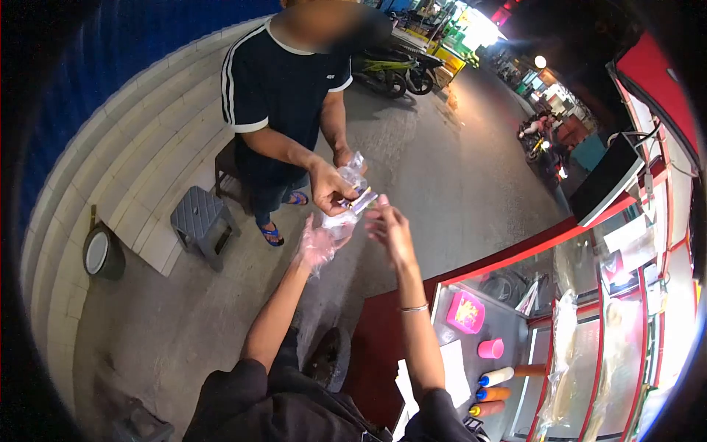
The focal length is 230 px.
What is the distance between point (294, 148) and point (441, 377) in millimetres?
582

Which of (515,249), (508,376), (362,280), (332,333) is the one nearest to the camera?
(515,249)

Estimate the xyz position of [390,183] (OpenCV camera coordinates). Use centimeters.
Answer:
(28.4, -46.6, 225.4)

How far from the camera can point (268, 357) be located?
0.364m

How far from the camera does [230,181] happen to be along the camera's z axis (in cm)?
143.0

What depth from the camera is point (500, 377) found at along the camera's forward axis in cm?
60.5

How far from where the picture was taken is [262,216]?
1.465 metres

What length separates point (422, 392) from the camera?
0.342 meters

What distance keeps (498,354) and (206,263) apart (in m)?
1.608

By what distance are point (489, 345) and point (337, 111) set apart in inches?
36.68

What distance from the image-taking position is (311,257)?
0.523 metres

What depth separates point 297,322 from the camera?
129.7 cm

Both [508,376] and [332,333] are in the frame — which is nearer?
[508,376]

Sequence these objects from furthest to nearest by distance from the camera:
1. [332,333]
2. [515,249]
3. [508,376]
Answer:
[332,333], [508,376], [515,249]

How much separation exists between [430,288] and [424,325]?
14.38 inches

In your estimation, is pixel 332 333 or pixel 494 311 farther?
pixel 332 333

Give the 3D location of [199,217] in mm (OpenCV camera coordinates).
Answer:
(-840, -60, 949)

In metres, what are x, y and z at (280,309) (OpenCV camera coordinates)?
(-0.173, 0.169, 0.436)

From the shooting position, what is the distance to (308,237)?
21.26 inches

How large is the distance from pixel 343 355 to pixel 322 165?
2.954ft

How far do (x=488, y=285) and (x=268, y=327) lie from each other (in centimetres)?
211.7

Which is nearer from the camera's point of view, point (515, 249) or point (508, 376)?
point (515, 249)

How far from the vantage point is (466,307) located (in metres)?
0.740
